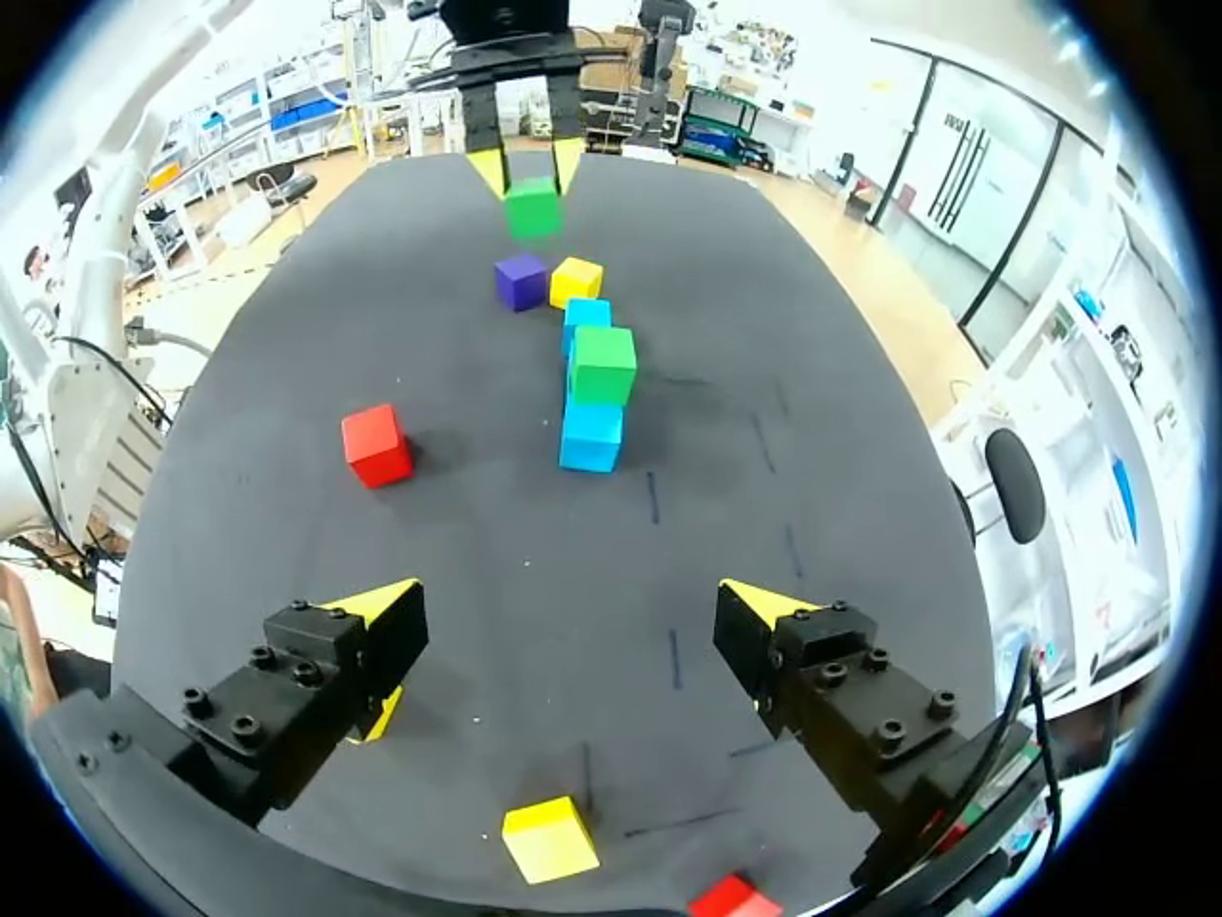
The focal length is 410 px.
If this scene were split into depth-ordered layers for compositing, would the layer for the red cube at (375, 444) sit above the layer for the yellow cube at (579, 277)?
yes

Pushing the red cube at (375, 444) away from the green cube at (600, 363): left or right, camera view?
left

At a constant speed, which of the green cube at (600, 363) or the purple cube at (524, 272) would the camera reach later if heading straight for it?
the purple cube

Does a tool sliding straight from the green cube at (600, 363) to the red cube at (375, 444) move toward the image's right edge?
no

Should the photographer's focus distance for the purple cube at (524, 272) be set farther or nearer compared with that for the green cube at (600, 363)?
farther

